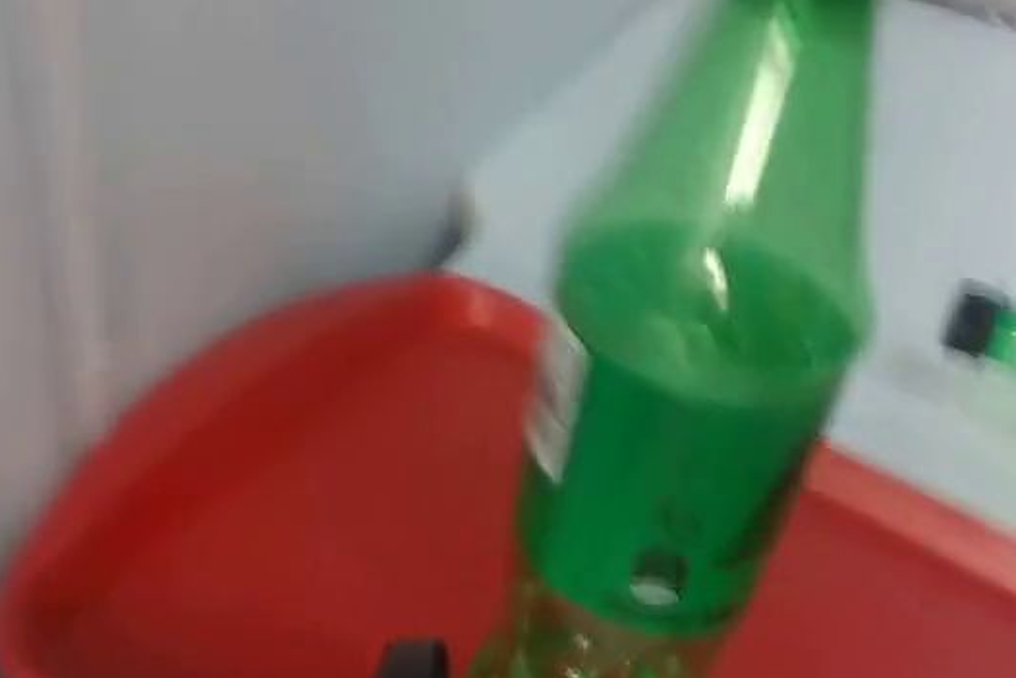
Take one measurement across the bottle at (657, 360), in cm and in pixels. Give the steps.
Real size ~ 5.3 cm
Opposite edges: (549, 337), (836, 400)
Apparent size = sqrt((836 - 549)**2 + (400 - 337)**2) = 294 px
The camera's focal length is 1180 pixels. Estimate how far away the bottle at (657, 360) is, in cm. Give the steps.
Depth = focal length * real size / apparent size = 1180 * 5.3 / 294 = 21.3 cm
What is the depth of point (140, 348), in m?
0.380
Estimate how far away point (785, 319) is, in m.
0.207
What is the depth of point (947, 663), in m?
0.389
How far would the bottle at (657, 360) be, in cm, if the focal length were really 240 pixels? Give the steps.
Depth = focal length * real size / apparent size = 240 * 5.3 / 294 = 4.3 cm
